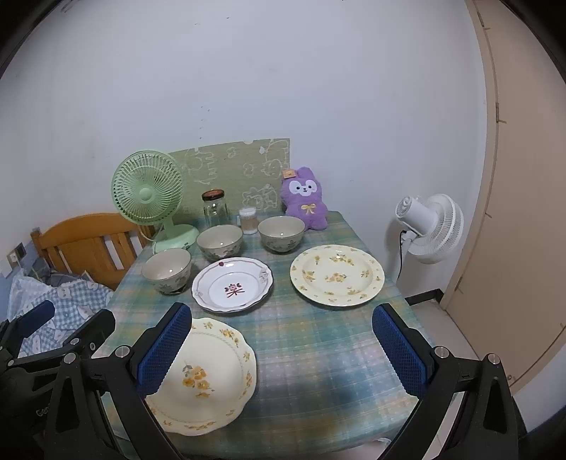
**Trimming one side off the image so that the white fan at (433, 221) is cut out, which side goes, the left or right?**
Right.

**If I nudge the purple plush toy away from the white fan at (433, 221), which way does it travel in the photo, left or right?**
Left.

**If this photo were cut into a left photo and a right photo, which one, right or left, would the green fan at (148, 179) mostly be missing from?**
Right.

**Were the wrist camera rolled upside down about its lens axis, would the purple plush toy show up to the right or left of the green fan at (148, 179)?**
Left.

